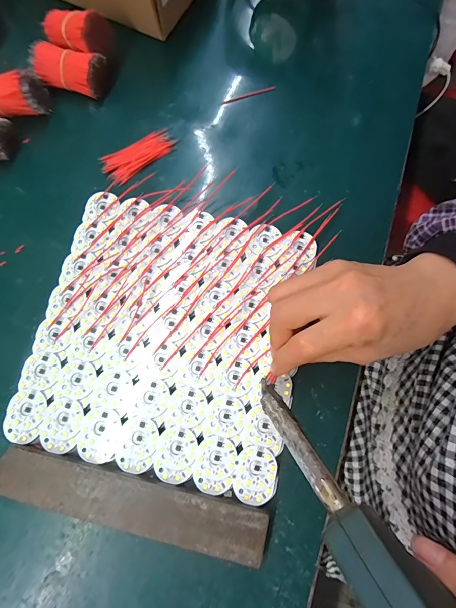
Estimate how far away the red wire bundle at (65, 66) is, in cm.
33.7
